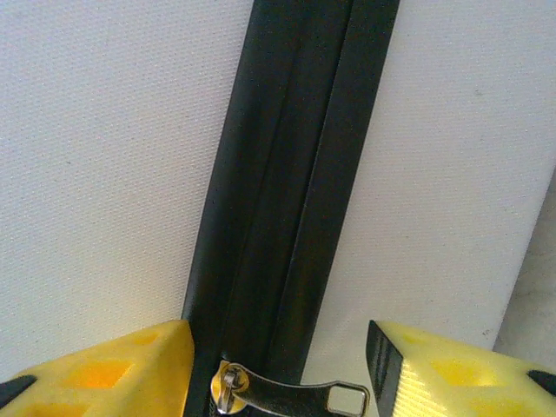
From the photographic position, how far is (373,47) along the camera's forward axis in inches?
3.38

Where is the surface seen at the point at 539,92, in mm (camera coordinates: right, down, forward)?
(80, -35, 102)

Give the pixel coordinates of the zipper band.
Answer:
[286, 174]

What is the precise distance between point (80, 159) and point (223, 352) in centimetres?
6.2

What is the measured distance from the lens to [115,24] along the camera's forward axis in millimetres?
81

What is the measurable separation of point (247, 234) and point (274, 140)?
0.082 ft

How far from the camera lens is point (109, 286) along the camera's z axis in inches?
3.61

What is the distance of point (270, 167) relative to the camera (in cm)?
8.7

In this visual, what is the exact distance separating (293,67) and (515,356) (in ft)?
0.45

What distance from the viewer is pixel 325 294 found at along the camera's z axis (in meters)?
0.10

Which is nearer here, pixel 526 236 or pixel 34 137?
pixel 34 137

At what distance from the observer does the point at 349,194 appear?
9.2 centimetres

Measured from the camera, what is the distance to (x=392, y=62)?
0.09m

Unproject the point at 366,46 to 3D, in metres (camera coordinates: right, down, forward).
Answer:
(0.023, -0.041, 0.085)

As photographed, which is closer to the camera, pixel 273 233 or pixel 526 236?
pixel 273 233

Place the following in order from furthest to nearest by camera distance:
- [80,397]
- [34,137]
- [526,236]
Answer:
[526,236], [34,137], [80,397]

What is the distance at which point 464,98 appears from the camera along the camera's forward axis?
0.319 feet

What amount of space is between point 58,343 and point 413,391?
8.9 cm
